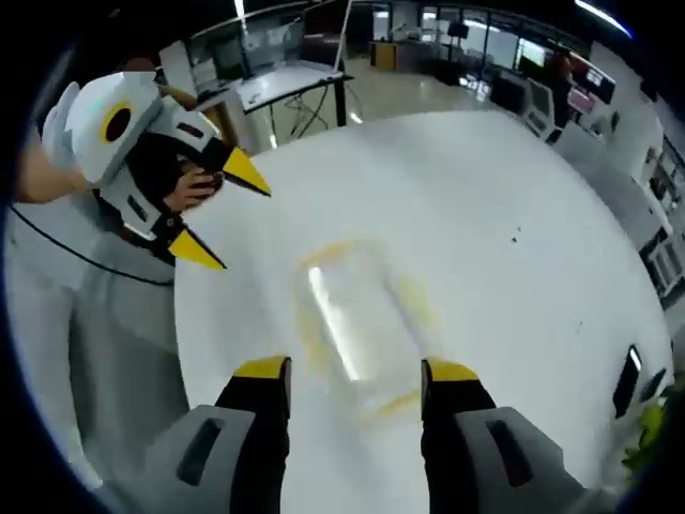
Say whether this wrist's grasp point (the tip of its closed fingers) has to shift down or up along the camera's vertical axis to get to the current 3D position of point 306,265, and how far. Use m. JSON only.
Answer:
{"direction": "up", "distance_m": 0.048}

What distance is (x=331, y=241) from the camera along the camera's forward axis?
0.346 metres

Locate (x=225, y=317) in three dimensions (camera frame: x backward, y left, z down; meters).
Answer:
(-0.288, 0.184, 0.084)

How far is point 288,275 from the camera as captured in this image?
319 mm

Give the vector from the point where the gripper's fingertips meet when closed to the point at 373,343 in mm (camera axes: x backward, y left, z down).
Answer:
(-134, -15, 45)

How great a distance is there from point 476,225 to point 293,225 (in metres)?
0.312

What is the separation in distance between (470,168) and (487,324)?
349 millimetres

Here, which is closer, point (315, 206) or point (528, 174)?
point (315, 206)

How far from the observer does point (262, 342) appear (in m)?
0.268

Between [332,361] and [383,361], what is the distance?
0.061 metres

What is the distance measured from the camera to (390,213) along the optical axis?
1.208 ft

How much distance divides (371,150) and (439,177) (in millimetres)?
166

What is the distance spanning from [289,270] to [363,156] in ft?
0.993

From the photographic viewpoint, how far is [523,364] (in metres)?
0.220

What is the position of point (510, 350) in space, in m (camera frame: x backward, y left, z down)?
(-0.234, -0.213, 0.122)

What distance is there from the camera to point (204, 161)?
0.139 metres

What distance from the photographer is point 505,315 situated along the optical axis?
261mm

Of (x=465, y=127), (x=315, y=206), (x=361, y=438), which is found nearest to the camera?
(x=361, y=438)

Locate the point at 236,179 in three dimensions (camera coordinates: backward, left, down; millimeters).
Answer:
(-160, 94, -66)

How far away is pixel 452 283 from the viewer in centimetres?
29.5

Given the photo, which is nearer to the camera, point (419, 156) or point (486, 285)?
point (486, 285)

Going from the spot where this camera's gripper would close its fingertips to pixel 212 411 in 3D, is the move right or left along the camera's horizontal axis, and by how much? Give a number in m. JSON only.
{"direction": "left", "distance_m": 0.058}

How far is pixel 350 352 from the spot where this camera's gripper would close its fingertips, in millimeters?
141

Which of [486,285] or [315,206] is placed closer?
[486,285]

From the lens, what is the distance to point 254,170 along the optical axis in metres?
0.164

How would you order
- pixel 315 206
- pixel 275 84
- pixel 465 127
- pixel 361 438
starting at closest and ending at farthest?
pixel 361 438 → pixel 315 206 → pixel 275 84 → pixel 465 127

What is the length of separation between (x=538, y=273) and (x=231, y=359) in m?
0.492
